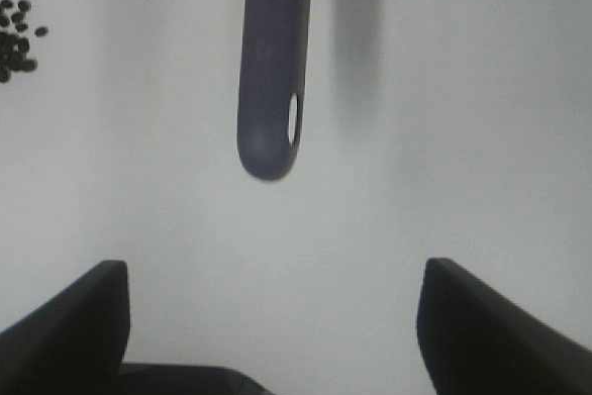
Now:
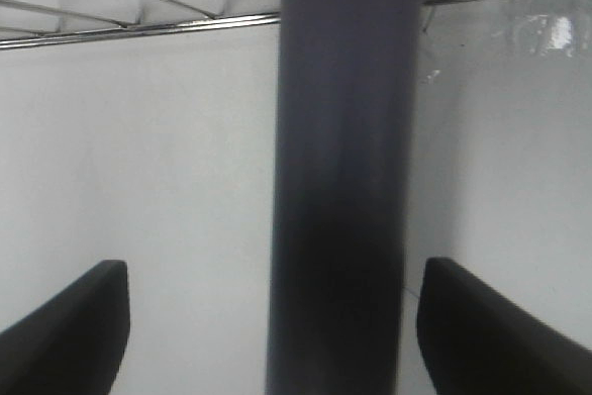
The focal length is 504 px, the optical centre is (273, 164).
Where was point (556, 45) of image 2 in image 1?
out of view
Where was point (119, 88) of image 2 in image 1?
out of view
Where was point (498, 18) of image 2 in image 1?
out of view
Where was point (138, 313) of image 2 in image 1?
out of view
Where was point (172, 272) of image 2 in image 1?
out of view
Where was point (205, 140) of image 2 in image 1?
out of view
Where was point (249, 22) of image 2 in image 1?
out of view
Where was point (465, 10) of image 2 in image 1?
out of view
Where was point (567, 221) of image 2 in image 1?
out of view
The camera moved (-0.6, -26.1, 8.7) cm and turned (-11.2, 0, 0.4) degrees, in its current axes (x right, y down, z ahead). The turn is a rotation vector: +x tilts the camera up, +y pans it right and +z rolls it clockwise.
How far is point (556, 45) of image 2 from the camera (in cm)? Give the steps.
Match in image 1: out of view, so can't triangulate
Estimated depth ≈ 17.8 cm
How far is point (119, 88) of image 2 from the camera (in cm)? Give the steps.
Match in image 1: out of view, so can't triangulate
Estimated depth ≈ 21.8 cm
